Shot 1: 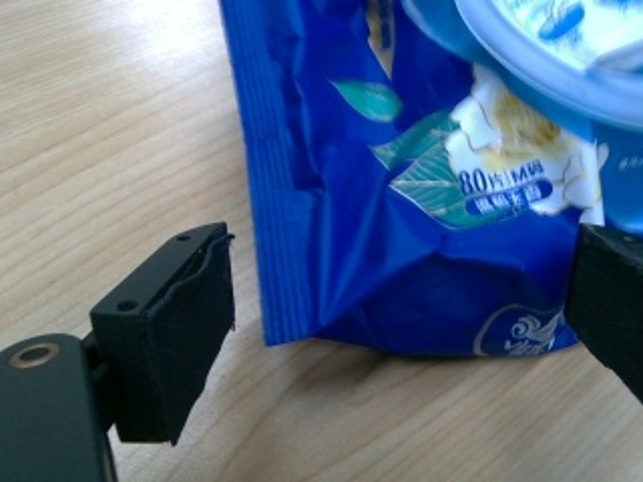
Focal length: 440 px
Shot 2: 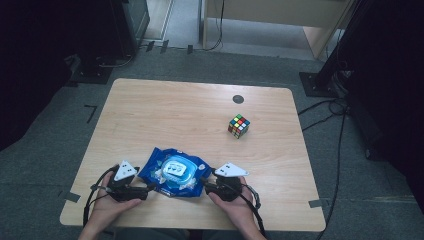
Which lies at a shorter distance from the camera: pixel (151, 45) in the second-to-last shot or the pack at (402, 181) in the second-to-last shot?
the pack at (402, 181) in the second-to-last shot

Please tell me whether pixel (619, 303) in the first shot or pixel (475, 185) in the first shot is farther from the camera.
pixel (475, 185) in the first shot

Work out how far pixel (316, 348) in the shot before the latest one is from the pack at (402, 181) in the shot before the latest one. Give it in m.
0.050 m

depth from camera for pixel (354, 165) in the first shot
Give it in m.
0.117 m

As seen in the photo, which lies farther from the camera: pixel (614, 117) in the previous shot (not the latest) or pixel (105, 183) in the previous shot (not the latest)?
pixel (105, 183) in the previous shot (not the latest)

